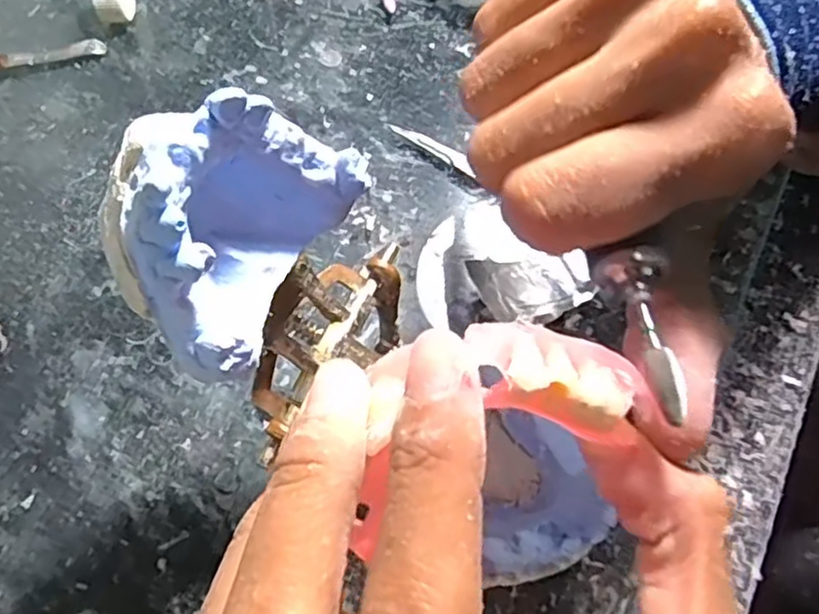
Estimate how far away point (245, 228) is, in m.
0.146
